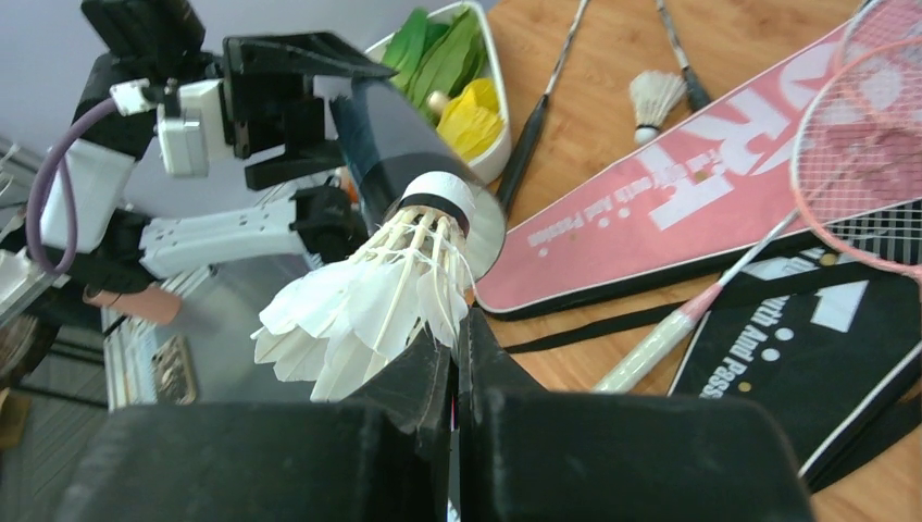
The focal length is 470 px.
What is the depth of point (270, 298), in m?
0.772
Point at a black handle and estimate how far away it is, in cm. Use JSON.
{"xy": [699, 98], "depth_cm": 55.3}
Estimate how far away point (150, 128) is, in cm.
41.9
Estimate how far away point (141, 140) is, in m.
0.428
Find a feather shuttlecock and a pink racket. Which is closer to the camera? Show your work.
Feather shuttlecock: pixel (658, 87), depth ~ 55.6 cm
Pink racket: pixel (856, 162), depth ~ 43.6 cm
Depths: 43.6 < 55.6
Closer to the camera: pink racket
